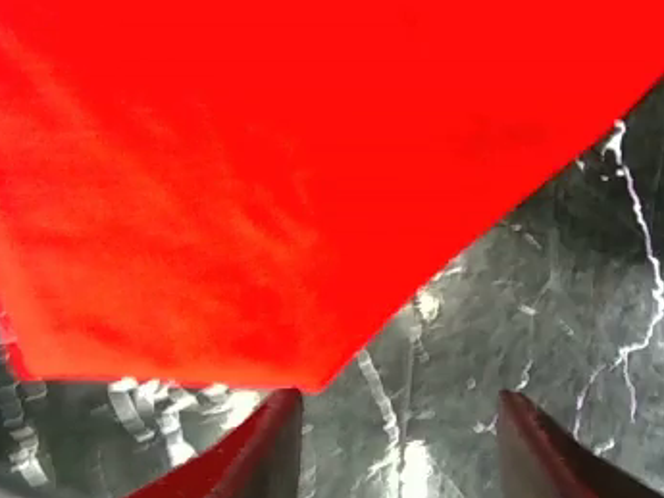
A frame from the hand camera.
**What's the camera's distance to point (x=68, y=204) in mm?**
242 millimeters.

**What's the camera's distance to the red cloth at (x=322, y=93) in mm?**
190 millimeters.

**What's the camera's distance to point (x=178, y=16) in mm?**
202 millimeters.

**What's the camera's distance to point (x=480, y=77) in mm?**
171 millimeters.

